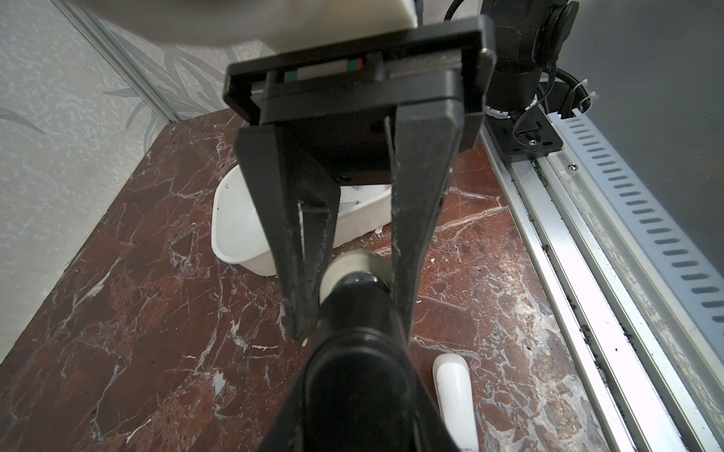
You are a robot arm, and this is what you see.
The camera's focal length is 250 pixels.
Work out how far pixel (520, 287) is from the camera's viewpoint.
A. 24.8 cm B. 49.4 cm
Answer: A.
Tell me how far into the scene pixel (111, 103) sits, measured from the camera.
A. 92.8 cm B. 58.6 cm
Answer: B.
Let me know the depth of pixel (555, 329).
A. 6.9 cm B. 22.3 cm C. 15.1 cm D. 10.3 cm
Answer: B.
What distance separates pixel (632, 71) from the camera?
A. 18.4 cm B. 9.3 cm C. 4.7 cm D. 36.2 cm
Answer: D.
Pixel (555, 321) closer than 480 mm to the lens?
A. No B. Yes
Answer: B.
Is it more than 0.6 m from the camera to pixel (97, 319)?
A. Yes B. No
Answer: B.
